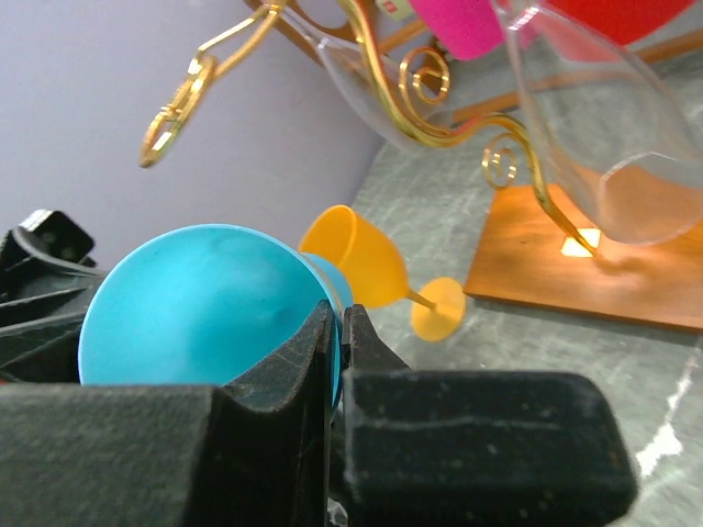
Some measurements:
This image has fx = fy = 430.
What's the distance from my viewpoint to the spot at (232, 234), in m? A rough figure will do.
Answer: Maybe 0.15 m.
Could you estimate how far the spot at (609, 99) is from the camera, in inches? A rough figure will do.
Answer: The camera is 7 in from the spot at (609, 99).
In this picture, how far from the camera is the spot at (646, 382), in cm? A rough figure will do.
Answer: I'd say 30 cm.
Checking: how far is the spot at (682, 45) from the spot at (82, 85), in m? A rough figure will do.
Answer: 0.63 m or so.
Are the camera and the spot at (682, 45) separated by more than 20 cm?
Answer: yes
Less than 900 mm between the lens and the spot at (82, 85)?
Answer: yes
